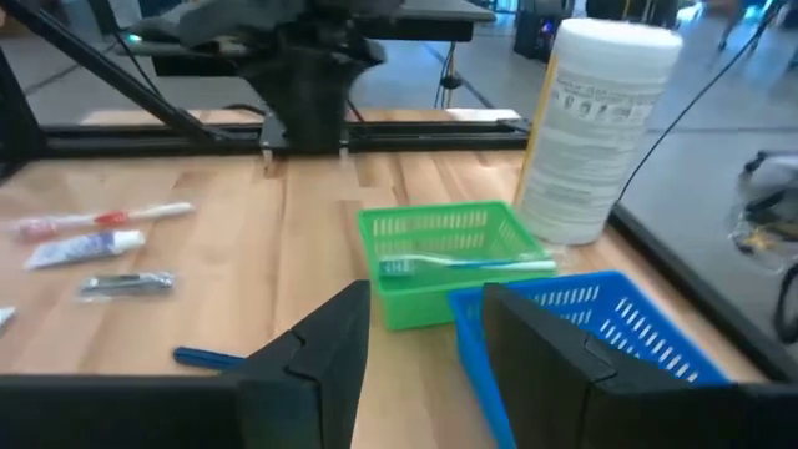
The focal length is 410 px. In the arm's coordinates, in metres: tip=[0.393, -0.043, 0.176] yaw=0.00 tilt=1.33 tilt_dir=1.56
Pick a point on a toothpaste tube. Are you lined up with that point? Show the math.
Toothpaste tube: pixel (109, 243)
Where the gripper would land if it went straight down: below the picture
Error right in the picture ≈ -0.277 m
Error up in the picture ≈ 0.229 m
Picture right, in the arm's axes = (cos(yaw), sin(yaw)) = (cos(0.00), sin(0.00)) = (1.000, 0.000)
Picture up, in the arm's axes = (-sin(yaw), cos(yaw)) = (0.000, 1.000)
Move = error right × picture right + error up × picture up = -0.277 × (1.000, 0.000) + 0.229 × (0.000, 1.000) = (-0.277, 0.229) m
Target = tip + move = (0.393, -0.043) + (-0.277, 0.229) = (0.116, 0.186) m
Distance to move = √((-0.277)² + 0.229²) = 0.359 m
Lined up (within 0.02 m)? 0.359 ≥ 0.02, so no
